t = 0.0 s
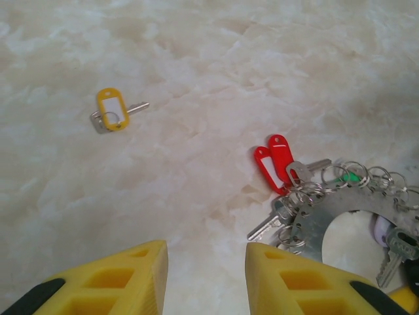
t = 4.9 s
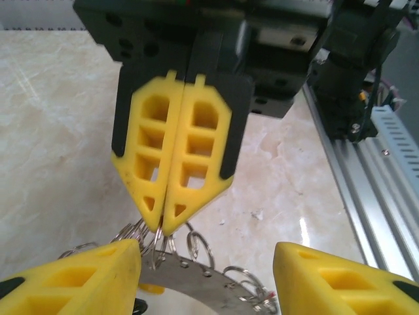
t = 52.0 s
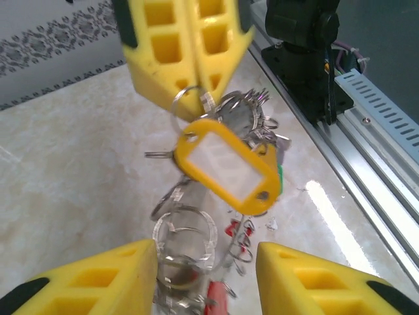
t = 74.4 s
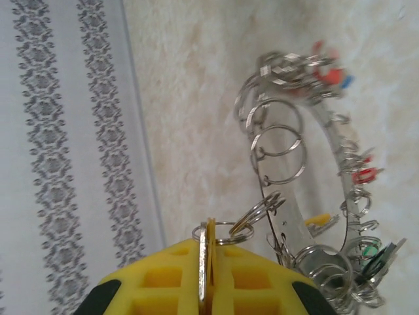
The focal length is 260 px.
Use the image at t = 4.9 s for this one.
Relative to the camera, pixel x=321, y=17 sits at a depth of 95 millimeters.
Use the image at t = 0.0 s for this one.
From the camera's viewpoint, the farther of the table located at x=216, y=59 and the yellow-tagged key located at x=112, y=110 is the table.
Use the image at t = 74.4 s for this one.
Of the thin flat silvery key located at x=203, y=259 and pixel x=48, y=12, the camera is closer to the thin flat silvery key located at x=203, y=259.
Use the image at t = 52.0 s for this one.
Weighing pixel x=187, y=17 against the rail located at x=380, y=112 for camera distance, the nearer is pixel x=187, y=17.
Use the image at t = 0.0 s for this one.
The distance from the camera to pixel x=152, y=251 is 81 millimeters.
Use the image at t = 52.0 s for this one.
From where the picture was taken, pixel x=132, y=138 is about 448 millimeters away.
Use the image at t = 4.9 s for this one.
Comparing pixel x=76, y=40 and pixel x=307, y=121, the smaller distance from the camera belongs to pixel x=307, y=121.
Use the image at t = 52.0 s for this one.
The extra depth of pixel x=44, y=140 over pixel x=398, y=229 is 223 millimeters.
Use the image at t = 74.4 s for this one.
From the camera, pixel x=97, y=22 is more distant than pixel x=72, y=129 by 91 millimeters.
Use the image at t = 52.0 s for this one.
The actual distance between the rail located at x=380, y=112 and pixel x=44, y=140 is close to 582 millimeters.
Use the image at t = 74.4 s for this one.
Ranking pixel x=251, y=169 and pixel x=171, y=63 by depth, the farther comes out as pixel x=171, y=63.
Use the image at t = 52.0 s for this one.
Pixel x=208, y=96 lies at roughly 99 millimeters from the camera.
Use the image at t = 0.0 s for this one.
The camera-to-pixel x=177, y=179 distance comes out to 218 millimeters.
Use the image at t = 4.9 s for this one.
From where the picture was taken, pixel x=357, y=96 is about 399 millimeters away.
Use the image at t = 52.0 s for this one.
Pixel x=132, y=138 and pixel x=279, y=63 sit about 295 millimeters from each other.
